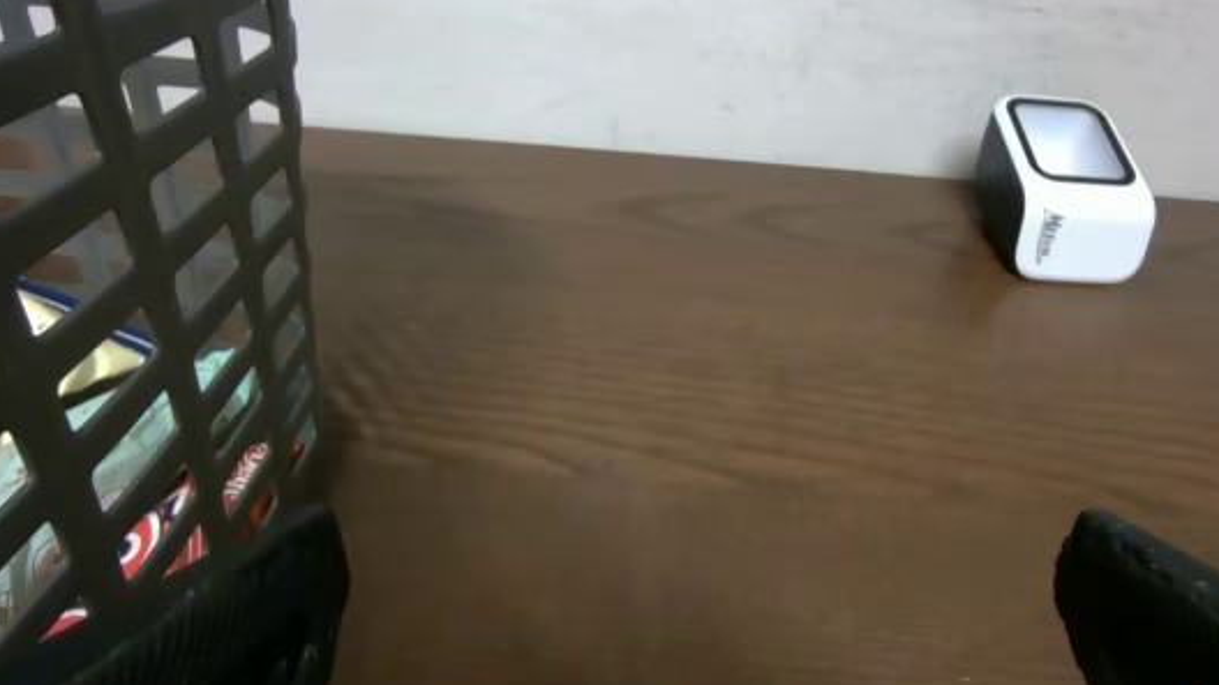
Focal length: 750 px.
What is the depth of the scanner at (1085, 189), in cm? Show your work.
Physical size ~ 11.5 cm
Edges: (973, 189), (1148, 189)
Apparent size = 1148 - 973 = 175 px
Distance = focal length * physical size / apparent size = 750 * 11.5 / 175 = 49.3 cm
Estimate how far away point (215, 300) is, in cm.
18.3
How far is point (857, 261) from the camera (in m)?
0.485
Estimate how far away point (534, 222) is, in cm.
49.8
